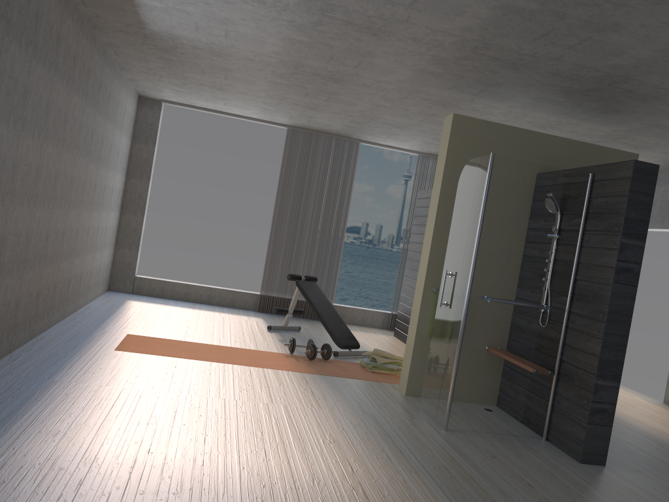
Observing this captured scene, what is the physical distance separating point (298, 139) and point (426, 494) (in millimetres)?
6217

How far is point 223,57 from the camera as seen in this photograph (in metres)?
5.45

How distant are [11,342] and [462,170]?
375 cm

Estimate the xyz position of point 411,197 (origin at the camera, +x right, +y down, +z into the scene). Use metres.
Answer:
(1.18, -0.82, 8.85)

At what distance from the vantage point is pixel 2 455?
2.73m

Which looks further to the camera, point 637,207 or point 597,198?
point 597,198

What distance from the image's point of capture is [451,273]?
181 inches

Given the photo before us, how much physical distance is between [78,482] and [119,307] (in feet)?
15.4

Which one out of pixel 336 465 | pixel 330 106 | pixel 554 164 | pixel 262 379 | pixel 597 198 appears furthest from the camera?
pixel 330 106

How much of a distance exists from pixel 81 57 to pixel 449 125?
10.6 feet

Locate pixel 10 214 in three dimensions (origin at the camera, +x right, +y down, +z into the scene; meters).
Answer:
(-2.20, -0.25, 3.93)

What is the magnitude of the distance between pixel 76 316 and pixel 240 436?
3419 millimetres

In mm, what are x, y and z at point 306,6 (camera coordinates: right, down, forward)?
(-186, -1635, 3872)

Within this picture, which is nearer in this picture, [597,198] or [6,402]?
[6,402]

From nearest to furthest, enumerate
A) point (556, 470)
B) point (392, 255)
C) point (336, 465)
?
point (336, 465) → point (556, 470) → point (392, 255)

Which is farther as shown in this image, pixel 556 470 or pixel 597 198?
pixel 597 198

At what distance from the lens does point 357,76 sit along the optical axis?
5.31 metres

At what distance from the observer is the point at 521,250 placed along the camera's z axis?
4323 millimetres

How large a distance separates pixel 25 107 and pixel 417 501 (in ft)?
11.4

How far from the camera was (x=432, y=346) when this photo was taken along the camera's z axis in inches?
187

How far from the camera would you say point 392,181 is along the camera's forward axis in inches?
1515

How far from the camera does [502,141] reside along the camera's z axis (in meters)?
5.15

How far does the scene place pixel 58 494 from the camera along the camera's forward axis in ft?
8.09
